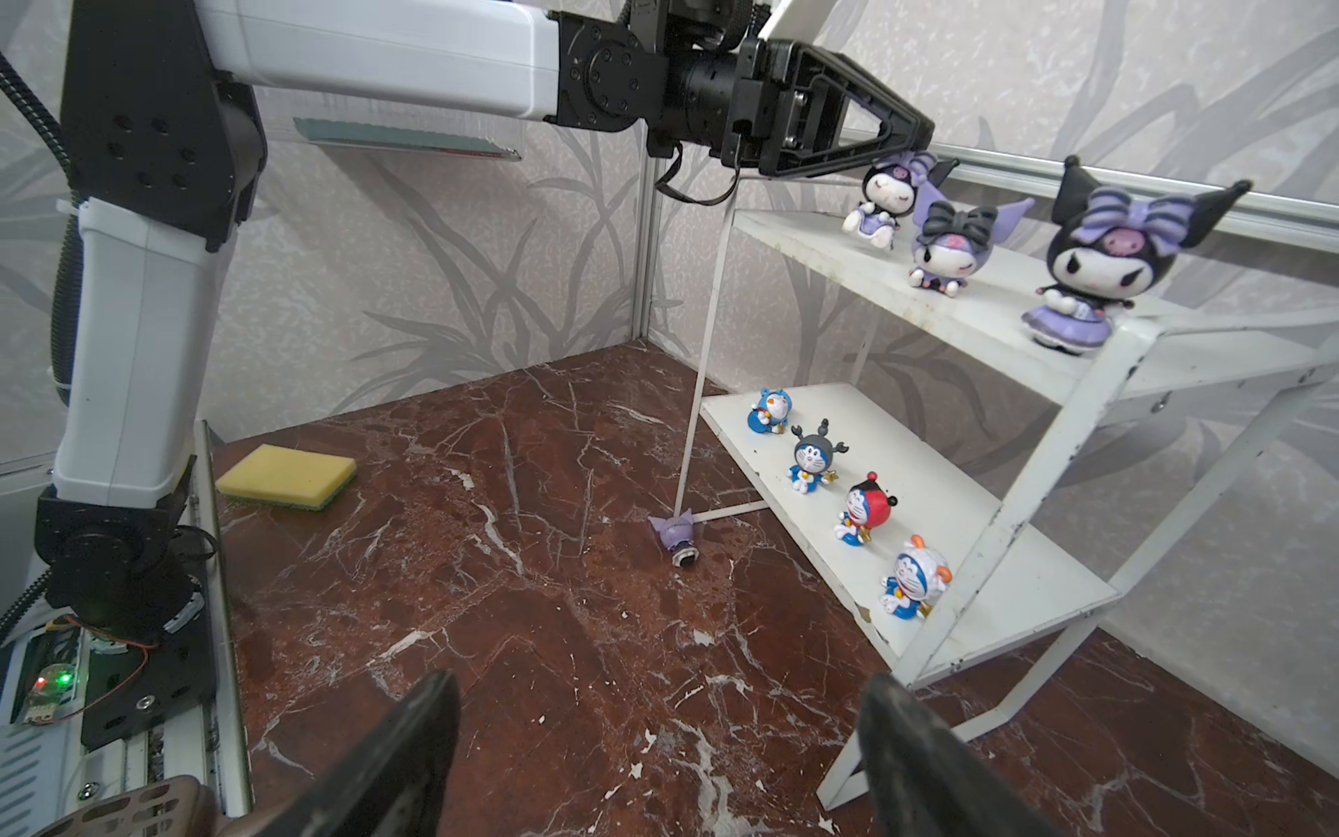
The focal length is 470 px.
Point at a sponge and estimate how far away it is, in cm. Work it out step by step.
Position in the image: (286, 475)
Edges: (231, 467), (346, 487)
Span in the image = √((346 - 231)² + (487 - 467)²) = 117 px
Actual span ≈ 12.6 cm
Distance = focal length × actual span / span in the image = 470 × 12.6 / 117 = 50.6 cm
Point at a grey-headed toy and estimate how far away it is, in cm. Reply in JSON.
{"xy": [814, 457], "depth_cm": 36.6}
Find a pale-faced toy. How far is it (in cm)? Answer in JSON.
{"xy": [886, 194], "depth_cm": 28.1}
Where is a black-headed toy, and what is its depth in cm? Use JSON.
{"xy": [1100, 260], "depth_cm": 17.7}
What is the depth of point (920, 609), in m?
0.279
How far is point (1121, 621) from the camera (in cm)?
53.2
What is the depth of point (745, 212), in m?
0.383
